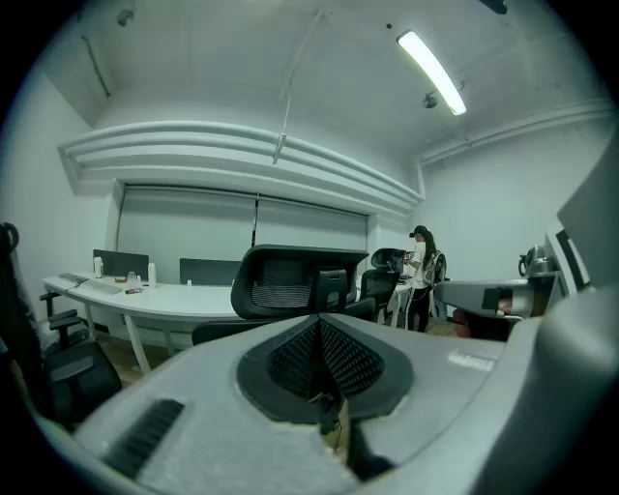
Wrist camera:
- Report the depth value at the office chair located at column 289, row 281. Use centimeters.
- Roughly 26.8 centimetres from the viewpoint.
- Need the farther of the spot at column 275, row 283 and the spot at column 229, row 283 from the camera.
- That's the spot at column 229, row 283.
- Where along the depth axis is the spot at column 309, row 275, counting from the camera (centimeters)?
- 27.3 centimetres.
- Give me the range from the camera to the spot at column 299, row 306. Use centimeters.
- Close to 27.9 centimetres.
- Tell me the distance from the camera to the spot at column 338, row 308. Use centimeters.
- 25.8 centimetres.
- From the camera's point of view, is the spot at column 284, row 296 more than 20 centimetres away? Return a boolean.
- True
